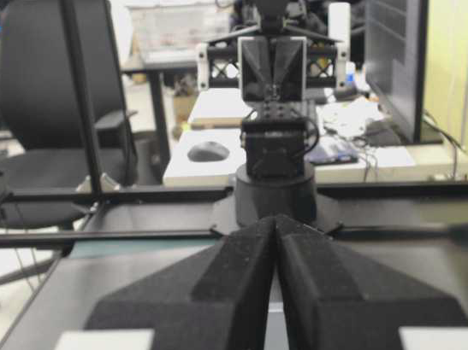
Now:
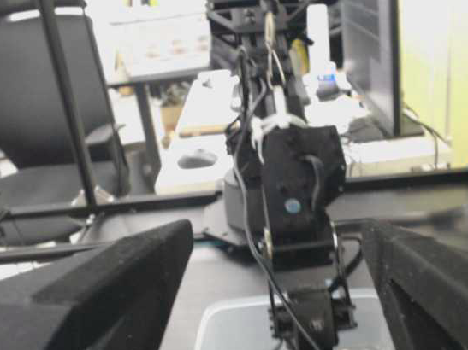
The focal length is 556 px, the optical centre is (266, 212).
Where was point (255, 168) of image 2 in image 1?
[268, 166]
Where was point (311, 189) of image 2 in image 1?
moved
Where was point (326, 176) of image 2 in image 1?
moved
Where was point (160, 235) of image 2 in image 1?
moved
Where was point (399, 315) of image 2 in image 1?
on the gripper
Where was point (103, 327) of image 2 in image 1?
on the gripper
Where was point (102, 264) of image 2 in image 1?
on the gripper
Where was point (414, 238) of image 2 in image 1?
on the gripper
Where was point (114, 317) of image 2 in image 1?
on the gripper
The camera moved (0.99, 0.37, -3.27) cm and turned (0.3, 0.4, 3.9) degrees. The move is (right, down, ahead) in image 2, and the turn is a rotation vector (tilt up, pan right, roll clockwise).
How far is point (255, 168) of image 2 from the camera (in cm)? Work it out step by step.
In image 1: (268, 166)
Lens distortion: small
Without the rotation = (268, 166) rotated by (-0.3, -0.4, -3.9) degrees = (261, 169)
Shift in x = 261 - 255 = 6 px, too small to triangulate
Depth ≈ 62.4 cm
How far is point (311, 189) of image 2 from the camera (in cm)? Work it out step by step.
In image 1: it moved, so can't triangulate
Depth ≈ 43.0 cm
